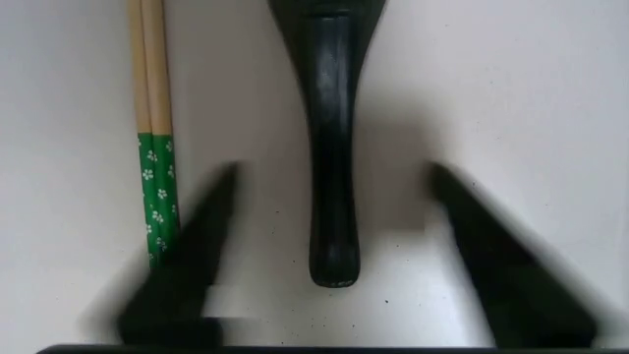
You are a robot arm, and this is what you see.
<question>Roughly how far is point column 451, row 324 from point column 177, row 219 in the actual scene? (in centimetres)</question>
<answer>approx. 12.7 cm</answer>
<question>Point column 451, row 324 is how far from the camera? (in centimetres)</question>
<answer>approx. 13.8 cm</answer>
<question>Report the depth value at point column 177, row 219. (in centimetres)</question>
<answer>approx. 13.9 cm</answer>
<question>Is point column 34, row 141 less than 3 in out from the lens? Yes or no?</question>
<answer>no</answer>
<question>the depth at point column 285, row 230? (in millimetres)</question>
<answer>approx. 135 mm</answer>
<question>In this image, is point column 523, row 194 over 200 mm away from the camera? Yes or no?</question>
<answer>no</answer>
